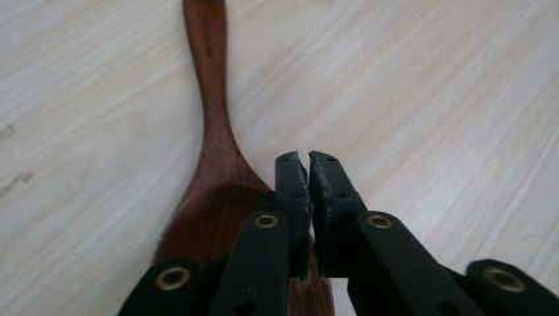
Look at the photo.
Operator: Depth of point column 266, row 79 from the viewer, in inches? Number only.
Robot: 6.2
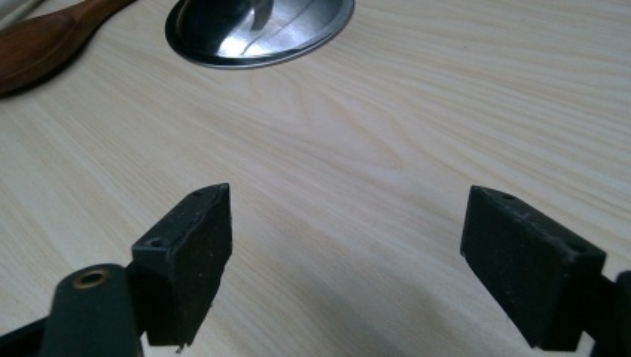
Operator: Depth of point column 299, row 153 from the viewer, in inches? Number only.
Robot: 6.7
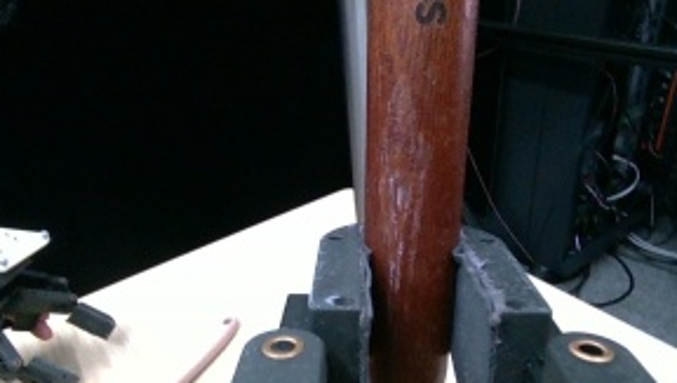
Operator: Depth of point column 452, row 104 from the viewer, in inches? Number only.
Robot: 3.2
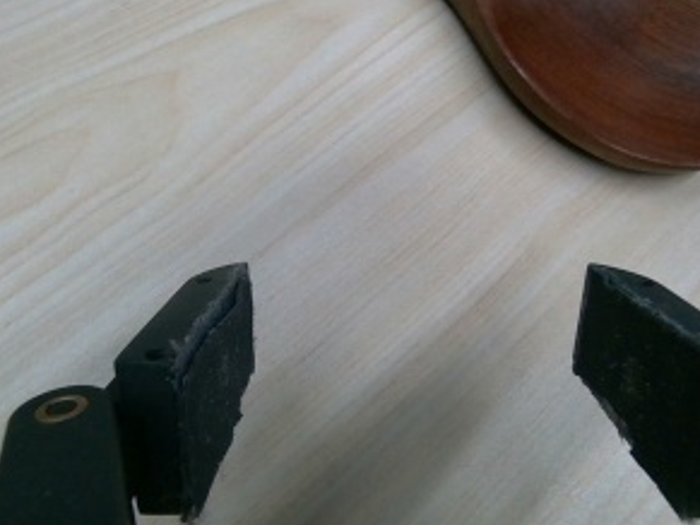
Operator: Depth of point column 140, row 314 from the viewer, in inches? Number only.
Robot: 5.1
